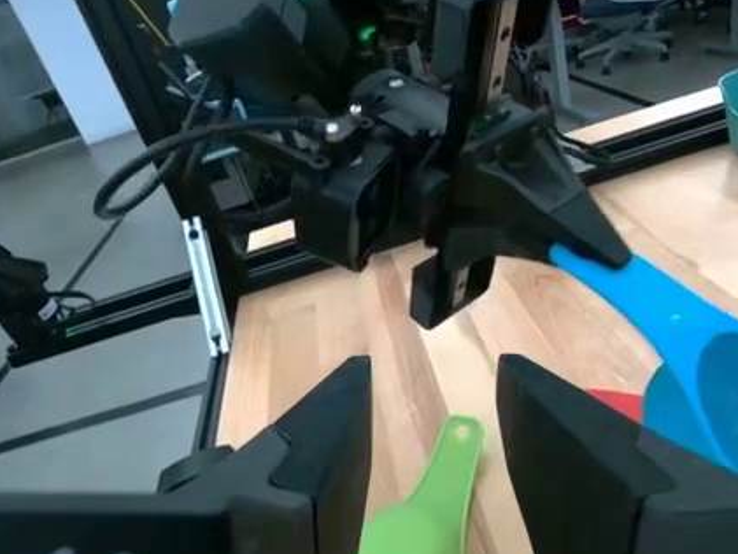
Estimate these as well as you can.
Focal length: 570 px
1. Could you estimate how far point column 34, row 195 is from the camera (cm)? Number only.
505.5
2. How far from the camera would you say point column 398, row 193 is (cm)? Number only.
25.3
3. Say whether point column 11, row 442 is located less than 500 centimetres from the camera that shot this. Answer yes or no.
yes
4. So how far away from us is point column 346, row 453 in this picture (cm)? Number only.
7.2
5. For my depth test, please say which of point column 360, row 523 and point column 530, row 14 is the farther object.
point column 530, row 14
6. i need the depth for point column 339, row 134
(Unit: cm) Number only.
23.3
